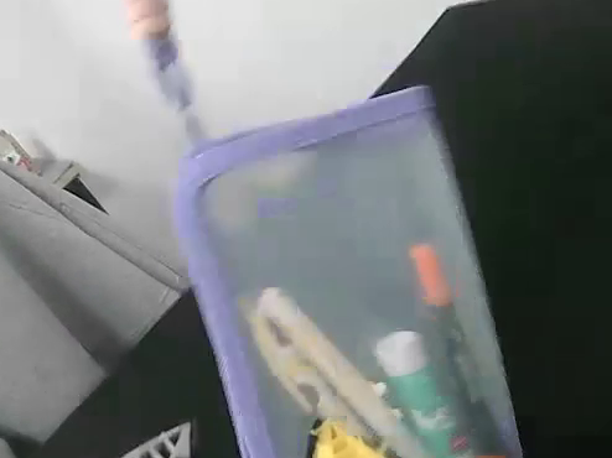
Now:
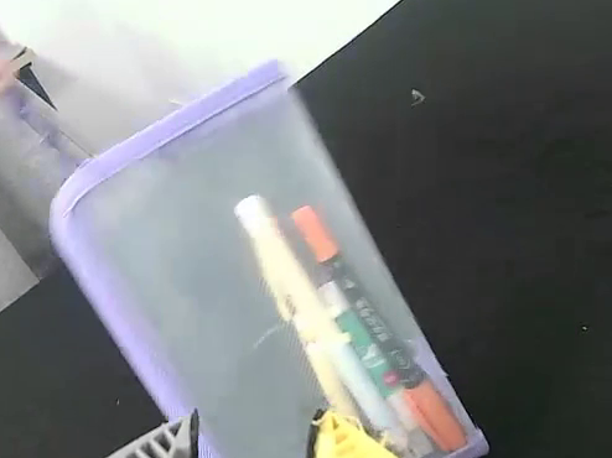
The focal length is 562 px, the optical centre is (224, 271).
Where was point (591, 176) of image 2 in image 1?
out of view
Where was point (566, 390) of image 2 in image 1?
out of view
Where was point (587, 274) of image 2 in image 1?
out of view
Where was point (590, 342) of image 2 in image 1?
out of view
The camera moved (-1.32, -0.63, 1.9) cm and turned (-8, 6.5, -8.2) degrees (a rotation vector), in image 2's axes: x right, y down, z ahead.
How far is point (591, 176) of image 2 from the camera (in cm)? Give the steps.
Same point in image 1: out of view, so can't triangulate
Depth ≈ 36.8 cm
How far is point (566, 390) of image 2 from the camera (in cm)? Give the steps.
Same point in image 1: out of view, so can't triangulate
Depth ≈ 28.8 cm
